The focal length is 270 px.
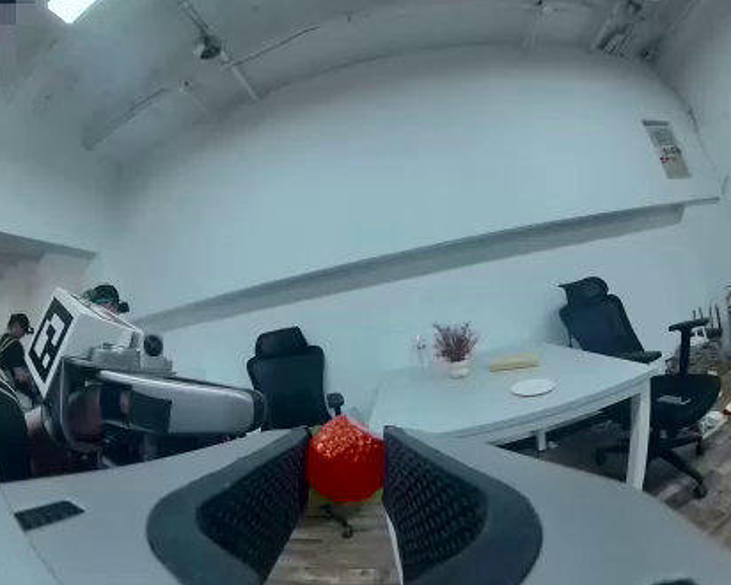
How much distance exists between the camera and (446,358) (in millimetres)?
1243

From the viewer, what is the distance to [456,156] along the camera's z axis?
5.369 ft

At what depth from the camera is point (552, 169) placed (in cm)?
154.9

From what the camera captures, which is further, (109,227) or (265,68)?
(109,227)

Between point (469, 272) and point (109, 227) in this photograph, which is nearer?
point (469, 272)

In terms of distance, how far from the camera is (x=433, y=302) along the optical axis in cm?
173.3

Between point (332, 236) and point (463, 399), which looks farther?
point (332, 236)

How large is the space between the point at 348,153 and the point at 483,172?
90.3cm

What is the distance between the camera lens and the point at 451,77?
1.68m

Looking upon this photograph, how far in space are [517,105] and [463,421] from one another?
2.11 meters

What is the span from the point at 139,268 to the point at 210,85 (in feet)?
5.39

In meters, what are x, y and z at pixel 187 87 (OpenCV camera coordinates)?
(-1.297, -1.552, 1.476)

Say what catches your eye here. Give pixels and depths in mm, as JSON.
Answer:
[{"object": "strawberry", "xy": [345, 461], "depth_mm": 90}]

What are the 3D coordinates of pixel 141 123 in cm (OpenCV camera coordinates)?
(-194.1, -152.6, 168.4)

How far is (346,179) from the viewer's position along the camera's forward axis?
1710 millimetres

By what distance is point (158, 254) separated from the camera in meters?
1.87

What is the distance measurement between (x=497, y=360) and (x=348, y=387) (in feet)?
3.26

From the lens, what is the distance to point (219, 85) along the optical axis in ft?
5.39
